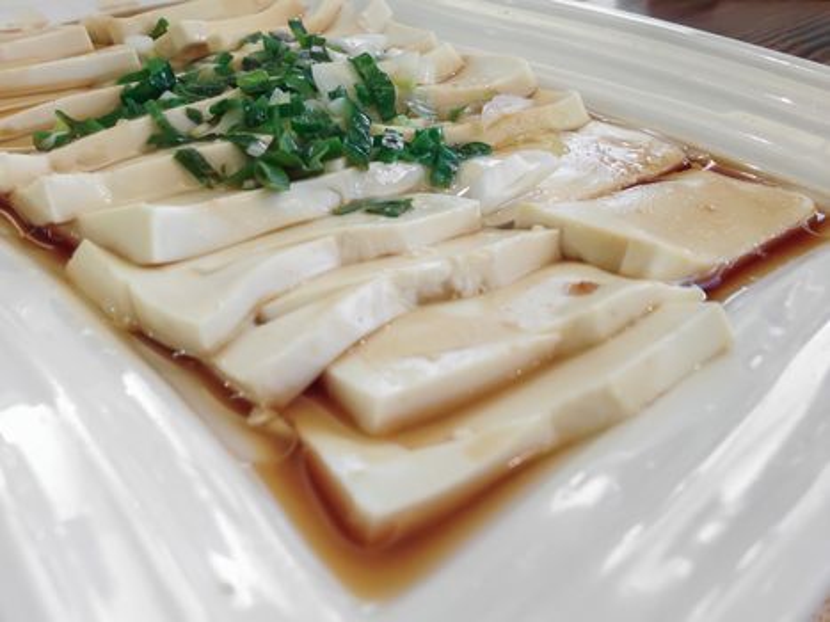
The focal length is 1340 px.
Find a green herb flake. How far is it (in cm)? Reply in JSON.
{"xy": [375, 86], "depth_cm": 26.7}
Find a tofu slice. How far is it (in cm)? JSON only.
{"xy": [503, 423], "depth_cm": 19.0}
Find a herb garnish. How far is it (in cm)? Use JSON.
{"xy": [272, 116], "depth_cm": 24.7}
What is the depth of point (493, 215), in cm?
24.2
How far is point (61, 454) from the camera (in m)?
0.18
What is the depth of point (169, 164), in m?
0.24
